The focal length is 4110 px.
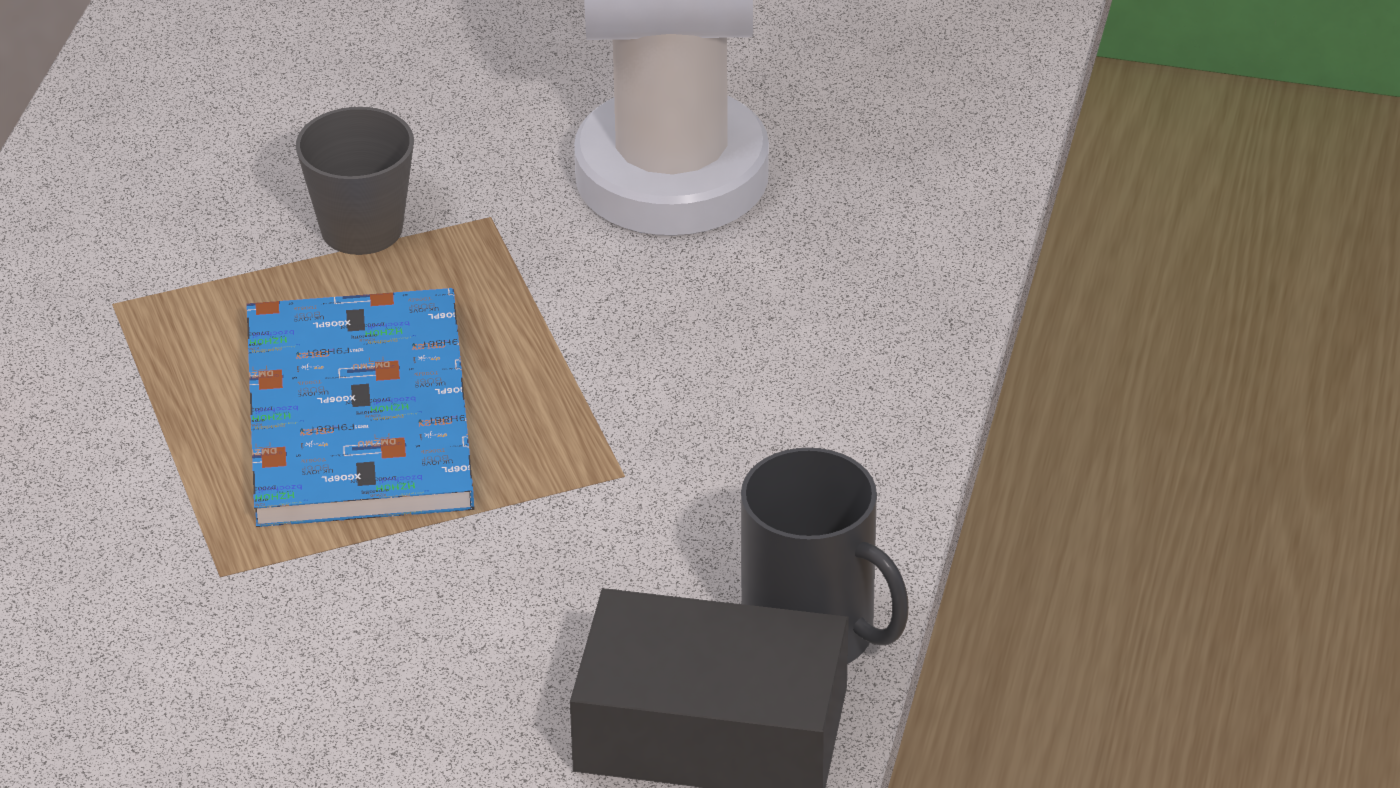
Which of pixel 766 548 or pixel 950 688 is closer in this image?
pixel 766 548

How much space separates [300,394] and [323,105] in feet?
1.10

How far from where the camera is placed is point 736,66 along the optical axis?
2.98m

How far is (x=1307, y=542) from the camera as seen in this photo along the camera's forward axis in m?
3.97

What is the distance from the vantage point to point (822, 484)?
251.7cm

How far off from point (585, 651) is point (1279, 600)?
1.59 metres

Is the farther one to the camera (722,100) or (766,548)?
(722,100)

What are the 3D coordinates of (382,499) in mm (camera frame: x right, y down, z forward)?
(-202, 67, 2617)

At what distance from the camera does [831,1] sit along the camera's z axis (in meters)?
3.04

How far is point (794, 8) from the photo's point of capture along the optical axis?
3038 mm

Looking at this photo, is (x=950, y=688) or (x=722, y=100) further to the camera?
(x=950, y=688)

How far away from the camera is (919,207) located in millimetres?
2859

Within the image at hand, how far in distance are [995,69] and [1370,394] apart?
126.3 cm

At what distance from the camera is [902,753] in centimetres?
376.2

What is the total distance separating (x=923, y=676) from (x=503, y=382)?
1196 mm

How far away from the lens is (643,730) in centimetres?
242.0

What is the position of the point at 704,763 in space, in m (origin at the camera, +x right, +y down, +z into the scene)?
(0.003, 0.218, 2.429)
